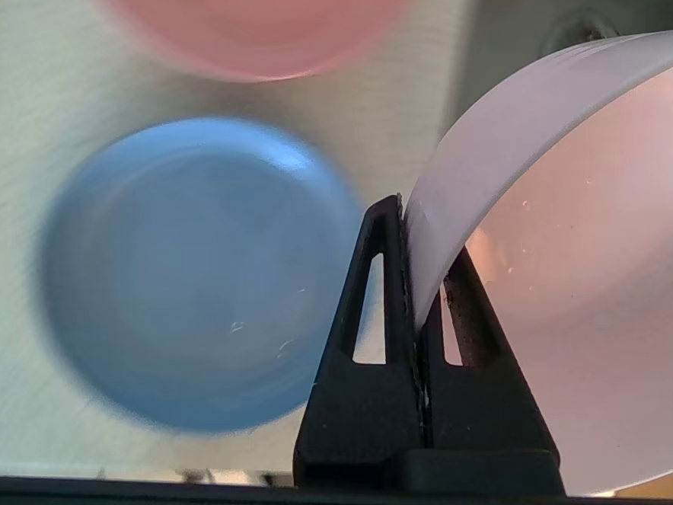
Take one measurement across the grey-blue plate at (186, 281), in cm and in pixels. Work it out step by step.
True span ≈ 19.2 cm
Endpoints: (146, 418), (235, 119)
Apparent span = √((235 − 146)² + (418 − 119)²) = 312 px
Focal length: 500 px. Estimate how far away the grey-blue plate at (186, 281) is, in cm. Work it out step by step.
Depth = focal length × true span / apparent span = 500 × 19.2 / 312 = 30.8 cm
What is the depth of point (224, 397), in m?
0.319
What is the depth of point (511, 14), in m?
0.564
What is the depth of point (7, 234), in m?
0.295
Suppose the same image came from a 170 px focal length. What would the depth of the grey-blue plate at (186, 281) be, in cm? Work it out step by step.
Depth = focal length × true span / apparent span = 170 × 19.2 / 312 = 10.5 cm
